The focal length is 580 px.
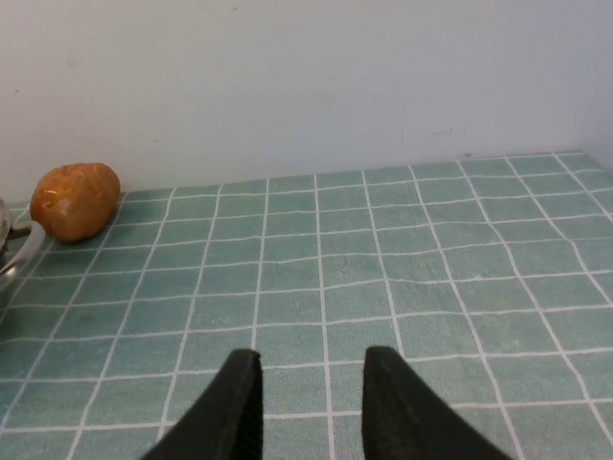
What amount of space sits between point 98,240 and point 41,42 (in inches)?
7.32

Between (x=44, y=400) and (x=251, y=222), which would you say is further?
(x=251, y=222)

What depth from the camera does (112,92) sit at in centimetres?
55.1

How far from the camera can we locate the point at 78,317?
0.425 m

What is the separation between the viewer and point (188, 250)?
0.495 m

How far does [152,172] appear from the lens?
60.0cm

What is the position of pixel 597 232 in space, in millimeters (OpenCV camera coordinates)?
(228, 2, 463)

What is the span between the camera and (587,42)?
0.531m

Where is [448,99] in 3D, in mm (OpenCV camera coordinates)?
(135, -124, 560)

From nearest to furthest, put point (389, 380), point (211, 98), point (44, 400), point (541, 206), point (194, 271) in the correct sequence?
point (389, 380) → point (44, 400) → point (194, 271) → point (541, 206) → point (211, 98)

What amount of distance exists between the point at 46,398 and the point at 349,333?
19.6cm

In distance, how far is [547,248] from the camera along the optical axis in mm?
449

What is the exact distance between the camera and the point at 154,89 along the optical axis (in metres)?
0.550

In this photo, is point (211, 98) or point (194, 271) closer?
point (194, 271)

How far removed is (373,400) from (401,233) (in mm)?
391

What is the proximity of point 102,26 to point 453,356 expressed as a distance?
0.408m

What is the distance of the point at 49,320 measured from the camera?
425 millimetres

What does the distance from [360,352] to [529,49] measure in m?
0.337

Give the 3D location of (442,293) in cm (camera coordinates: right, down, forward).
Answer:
(9.6, 4.5, 41.1)

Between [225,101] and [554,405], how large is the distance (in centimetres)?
38.8

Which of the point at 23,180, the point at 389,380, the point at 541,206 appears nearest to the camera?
the point at 389,380

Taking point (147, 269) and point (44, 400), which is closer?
point (44, 400)

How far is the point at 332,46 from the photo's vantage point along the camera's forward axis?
53.0 centimetres
